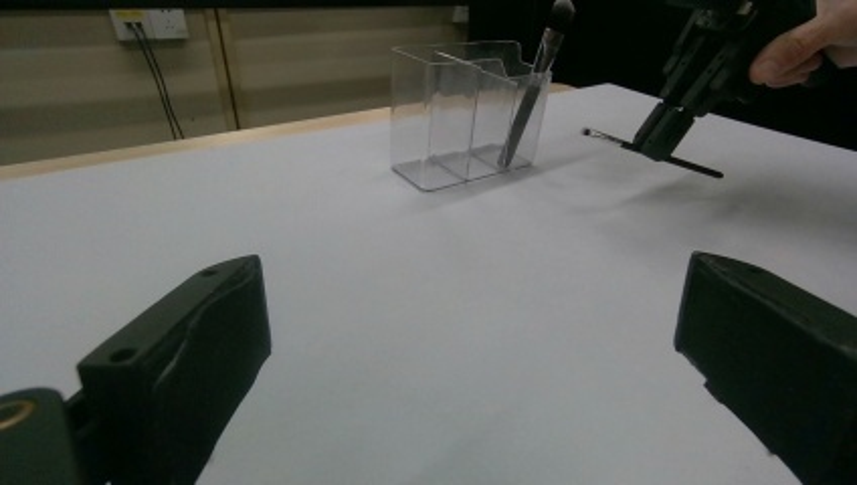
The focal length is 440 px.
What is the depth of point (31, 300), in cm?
23.0
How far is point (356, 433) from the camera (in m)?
0.178
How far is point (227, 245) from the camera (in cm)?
28.0
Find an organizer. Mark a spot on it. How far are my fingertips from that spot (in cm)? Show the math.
Where the fingertips would meet: at (466, 272), depth: about 11.4 cm
Organizer: at (461, 83), depth: about 31.8 cm
Ahead = object depth - fingertip depth = 31.8 - 11.4 = 20.4 cm
Right of the fingertips: about 1.4 cm
Down from the fingertips: about -12.3 cm
Straight-line distance = sqrt(ahead^2 + right^2 + down^2) = sqrt(20.4^2 + 1.4^2 + (-12.3)^2) = 23.9 cm
